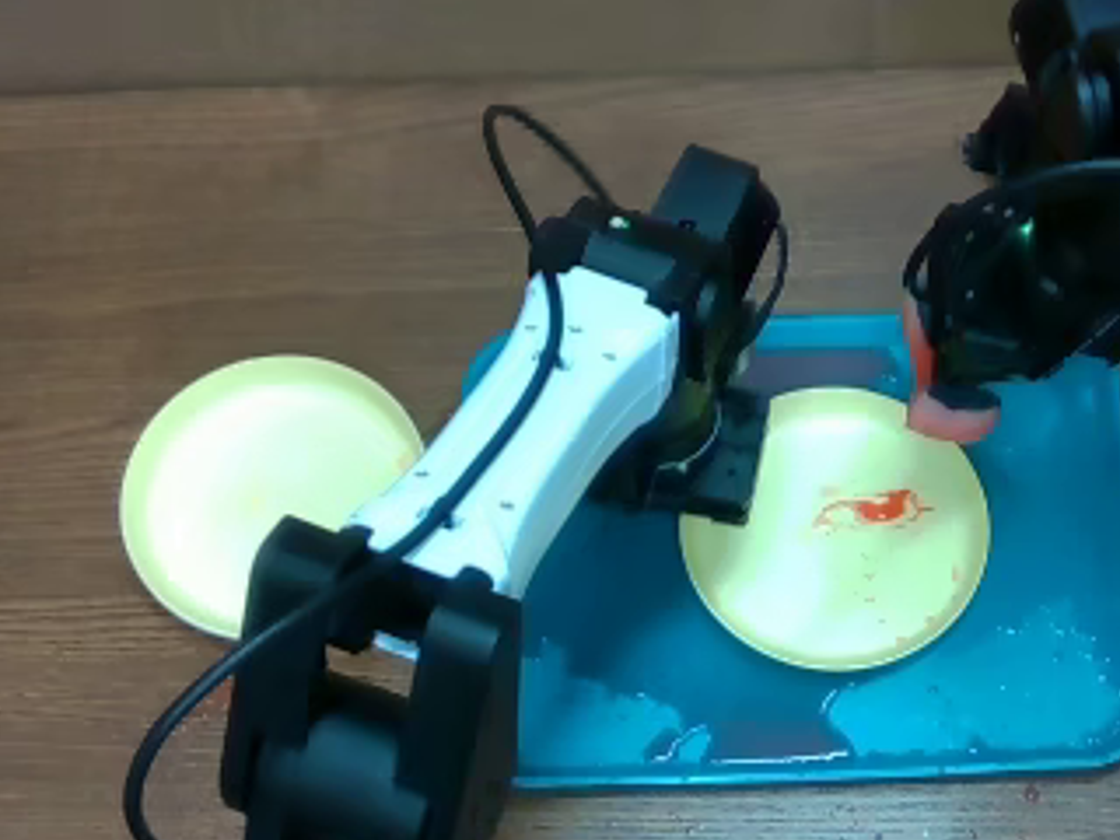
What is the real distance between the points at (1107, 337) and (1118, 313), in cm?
1.7
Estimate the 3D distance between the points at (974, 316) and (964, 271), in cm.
2.5
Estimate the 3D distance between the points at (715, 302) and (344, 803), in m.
0.268
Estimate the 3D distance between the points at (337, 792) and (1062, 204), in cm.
40.7
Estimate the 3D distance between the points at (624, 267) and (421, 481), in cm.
14.7
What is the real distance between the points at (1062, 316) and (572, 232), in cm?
24.1
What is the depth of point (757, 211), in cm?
77.7
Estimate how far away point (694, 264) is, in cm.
66.7
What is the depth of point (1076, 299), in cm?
74.1
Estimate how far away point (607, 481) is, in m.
0.843
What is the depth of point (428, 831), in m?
0.556
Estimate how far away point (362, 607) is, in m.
0.575
